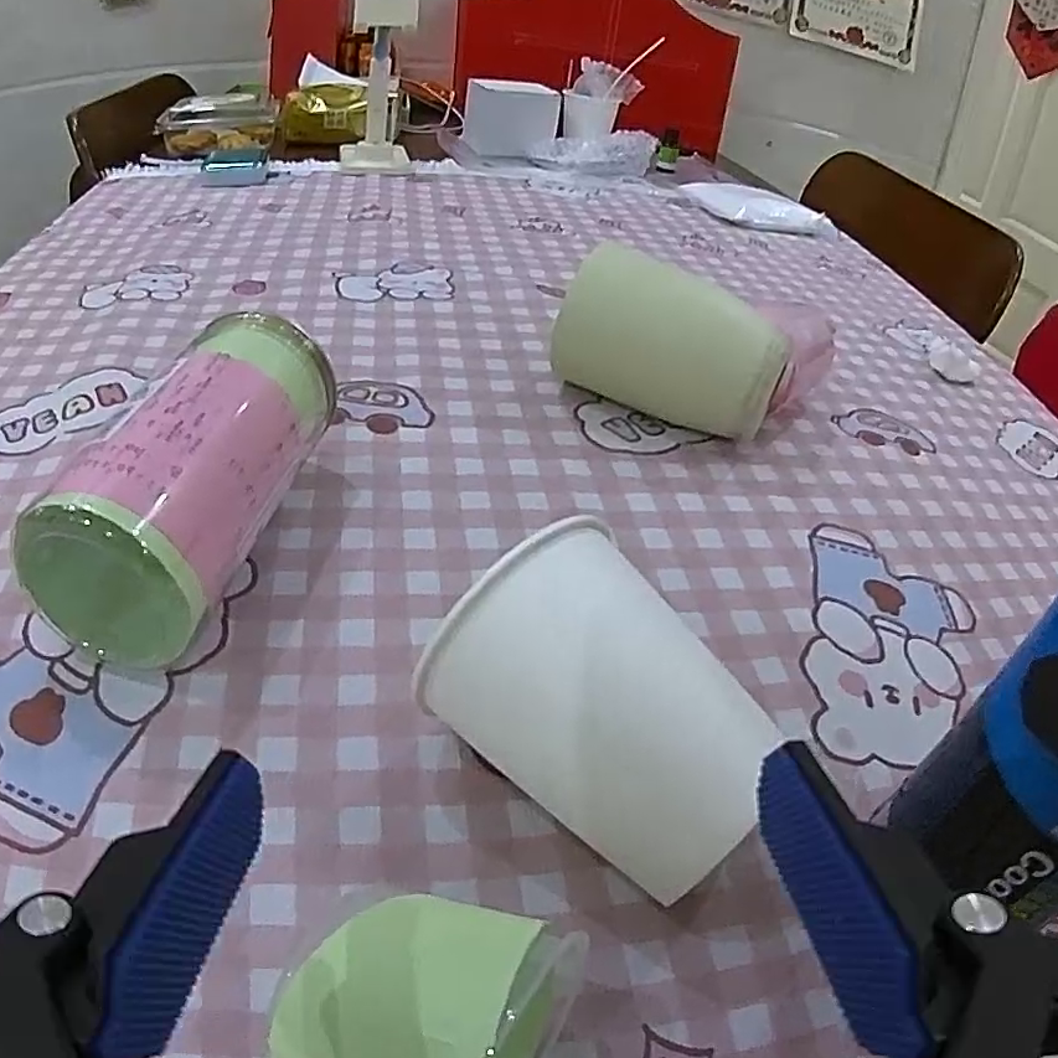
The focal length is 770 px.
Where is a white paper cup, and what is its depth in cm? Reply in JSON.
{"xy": [587, 706], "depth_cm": 17.3}
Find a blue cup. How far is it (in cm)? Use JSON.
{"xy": [1005, 760], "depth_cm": 13.9}
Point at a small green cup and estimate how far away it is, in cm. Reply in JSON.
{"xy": [424, 1016], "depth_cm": 11.2}
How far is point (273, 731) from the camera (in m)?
0.216
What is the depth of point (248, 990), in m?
0.157
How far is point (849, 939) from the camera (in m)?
0.080
